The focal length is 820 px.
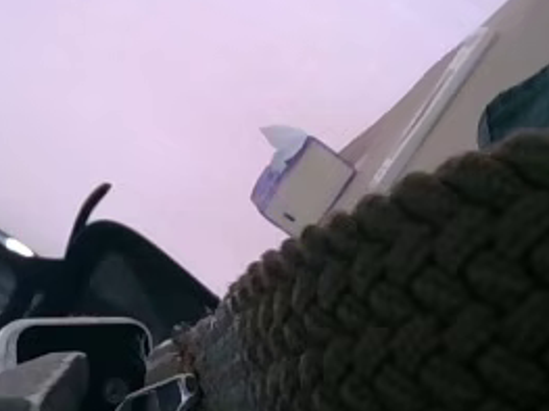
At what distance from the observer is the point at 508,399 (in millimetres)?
68

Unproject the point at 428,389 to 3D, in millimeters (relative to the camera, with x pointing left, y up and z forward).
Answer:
(-13, -16, 70)

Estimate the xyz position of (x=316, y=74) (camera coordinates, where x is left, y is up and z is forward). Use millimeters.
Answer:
(-52, 169, 1120)

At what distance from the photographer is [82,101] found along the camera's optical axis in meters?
1.318

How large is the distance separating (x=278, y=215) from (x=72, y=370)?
2.498 feet

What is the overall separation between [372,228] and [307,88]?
1.078 m

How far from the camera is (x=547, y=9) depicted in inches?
25.43

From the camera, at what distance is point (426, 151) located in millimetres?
697

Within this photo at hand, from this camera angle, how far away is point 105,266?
44.25 inches

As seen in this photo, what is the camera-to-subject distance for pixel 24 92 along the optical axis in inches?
53.07

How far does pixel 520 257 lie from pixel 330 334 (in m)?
0.018

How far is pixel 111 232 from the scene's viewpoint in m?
1.113

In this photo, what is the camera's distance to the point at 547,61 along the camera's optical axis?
0.574 m

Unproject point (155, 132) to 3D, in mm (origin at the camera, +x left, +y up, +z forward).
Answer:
(190, 112, 1305)

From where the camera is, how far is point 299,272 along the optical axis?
0.266 ft
